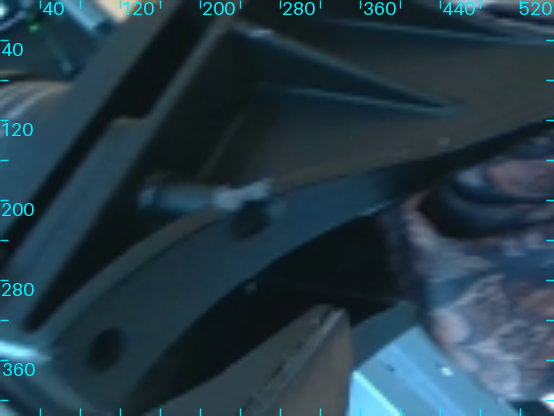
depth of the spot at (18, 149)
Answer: 186 millimeters.
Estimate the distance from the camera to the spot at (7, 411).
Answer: 162 millimeters.
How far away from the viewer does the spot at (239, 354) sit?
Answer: 199 millimeters.
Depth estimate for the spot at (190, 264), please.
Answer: 158 millimeters.
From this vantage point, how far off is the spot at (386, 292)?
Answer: 195 millimeters.
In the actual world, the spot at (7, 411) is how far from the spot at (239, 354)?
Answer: 52 millimeters.
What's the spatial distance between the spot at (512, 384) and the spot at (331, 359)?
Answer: 54 millimeters.
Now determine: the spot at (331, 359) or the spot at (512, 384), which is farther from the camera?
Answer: The spot at (512, 384).
